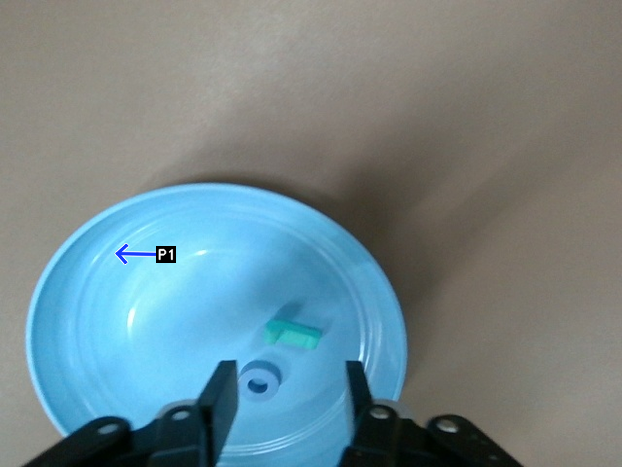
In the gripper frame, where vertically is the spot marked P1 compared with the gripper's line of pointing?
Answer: 5.2 cm up
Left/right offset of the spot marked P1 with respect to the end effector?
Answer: 9.1 cm to the left
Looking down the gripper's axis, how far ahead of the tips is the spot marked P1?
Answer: 3.2 cm
